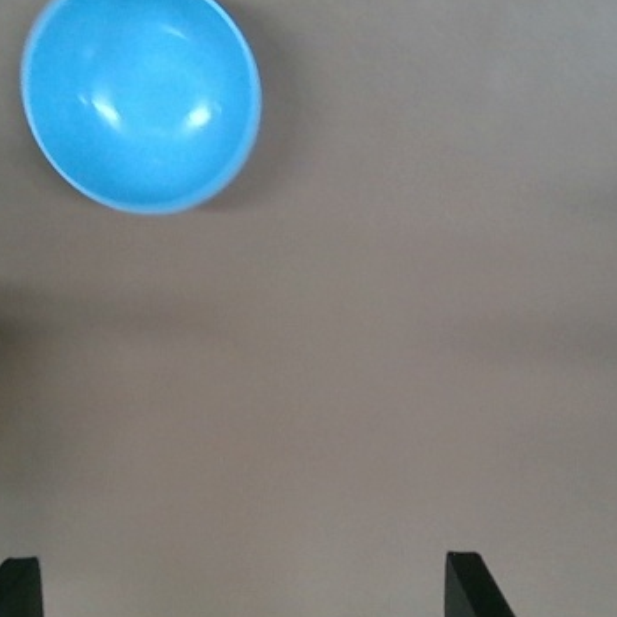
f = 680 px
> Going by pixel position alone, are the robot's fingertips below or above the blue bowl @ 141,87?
below
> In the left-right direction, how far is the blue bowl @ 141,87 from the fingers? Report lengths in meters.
left by 0.085 meters
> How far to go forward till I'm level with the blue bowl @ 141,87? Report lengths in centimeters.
about 28.5 centimeters
